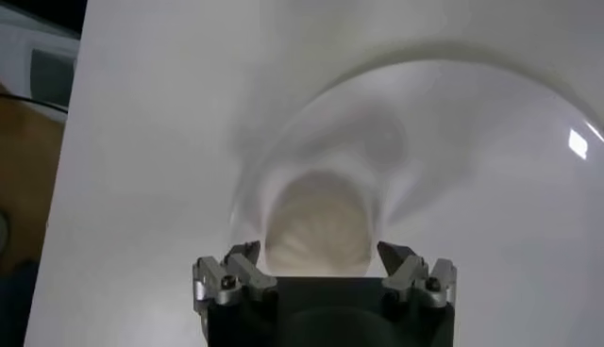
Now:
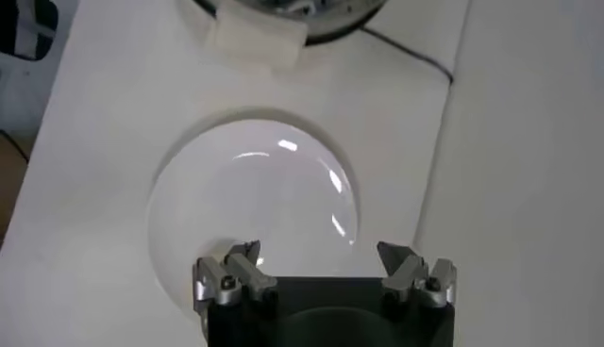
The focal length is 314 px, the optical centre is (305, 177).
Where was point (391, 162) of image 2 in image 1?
out of view
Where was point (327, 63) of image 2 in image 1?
out of view
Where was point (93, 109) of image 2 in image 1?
[141, 73]
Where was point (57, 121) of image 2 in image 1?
[92, 97]
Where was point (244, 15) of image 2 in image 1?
out of view
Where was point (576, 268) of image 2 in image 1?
out of view
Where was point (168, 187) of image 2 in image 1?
[261, 200]
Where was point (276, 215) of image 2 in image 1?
[458, 248]
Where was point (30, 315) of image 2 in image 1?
out of view
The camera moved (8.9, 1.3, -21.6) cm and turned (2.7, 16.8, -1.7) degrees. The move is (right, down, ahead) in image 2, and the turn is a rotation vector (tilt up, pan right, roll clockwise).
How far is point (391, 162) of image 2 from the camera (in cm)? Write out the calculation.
Same point in image 1: out of view, so can't triangulate
Depth by eye ≈ 54.1 cm
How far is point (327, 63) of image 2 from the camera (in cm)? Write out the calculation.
Same point in image 1: out of view, so can't triangulate
Depth by eye ≈ 50.9 cm
